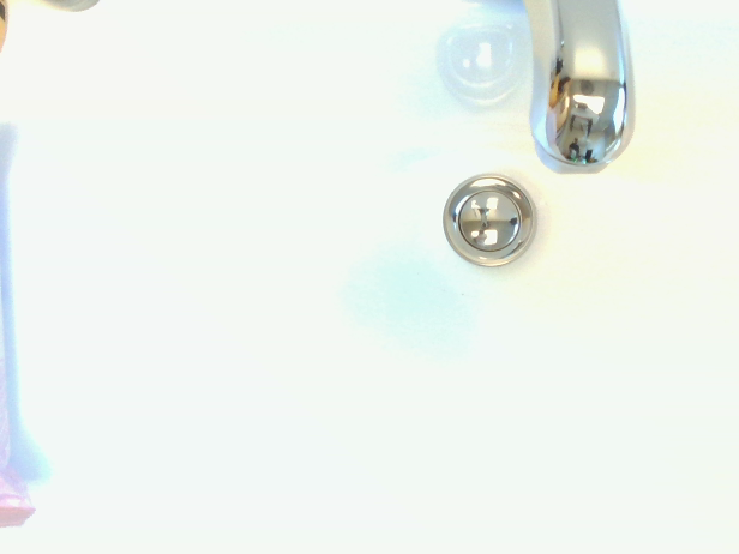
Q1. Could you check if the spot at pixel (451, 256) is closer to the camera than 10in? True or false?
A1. false

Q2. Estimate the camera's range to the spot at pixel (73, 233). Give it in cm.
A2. Estimated at 49.9cm.

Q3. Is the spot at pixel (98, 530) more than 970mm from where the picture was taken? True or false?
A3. false

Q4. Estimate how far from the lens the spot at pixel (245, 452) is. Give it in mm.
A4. Around 482mm.

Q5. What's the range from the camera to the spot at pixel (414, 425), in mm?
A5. I'd say 478mm.

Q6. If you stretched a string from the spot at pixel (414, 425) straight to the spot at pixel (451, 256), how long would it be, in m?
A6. I get 0.114m.

